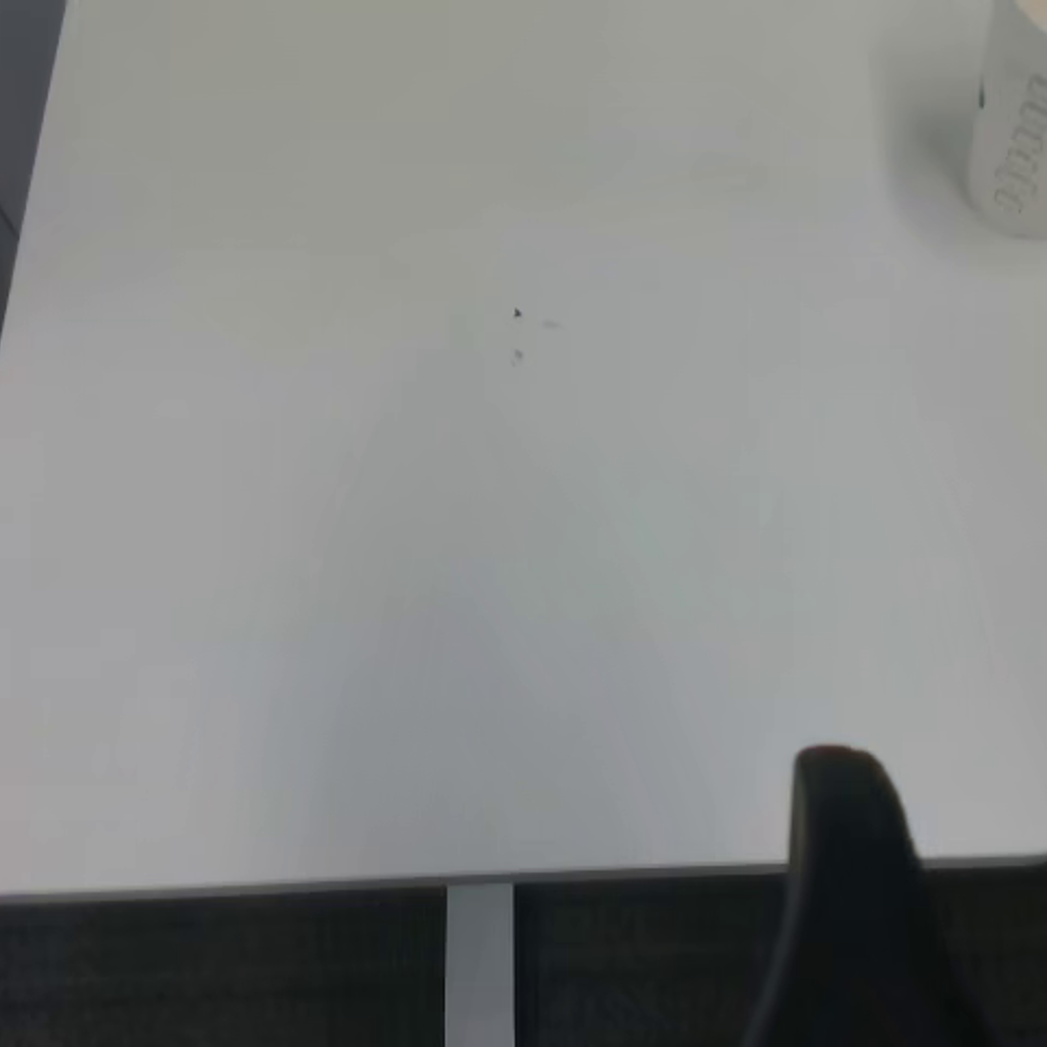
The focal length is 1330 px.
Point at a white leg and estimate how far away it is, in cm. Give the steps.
Position in the image: (480, 969)
Opposite edges: (446, 965), (513, 965)
Size in the image = 513 - 446 = 67 px
Actual size ~ 6.5 cm
Depth = focal length * actual size / size in the image = 1330 * 6.5 / 67 = 129.0 cm
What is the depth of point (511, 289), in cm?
57.7
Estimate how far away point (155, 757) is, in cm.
49.5
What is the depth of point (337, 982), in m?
1.308
